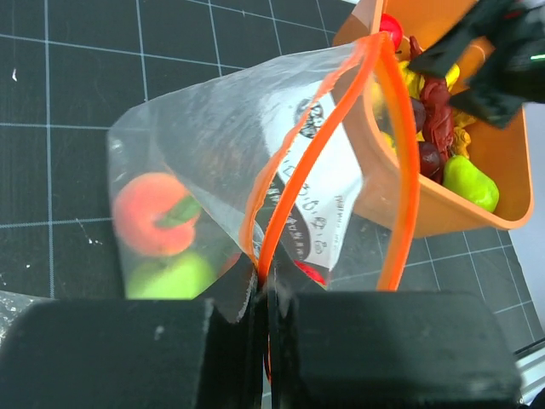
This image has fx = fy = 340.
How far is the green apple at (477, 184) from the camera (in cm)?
41.8
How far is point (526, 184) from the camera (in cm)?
41.2
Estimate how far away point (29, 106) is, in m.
0.35
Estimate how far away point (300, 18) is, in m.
0.58
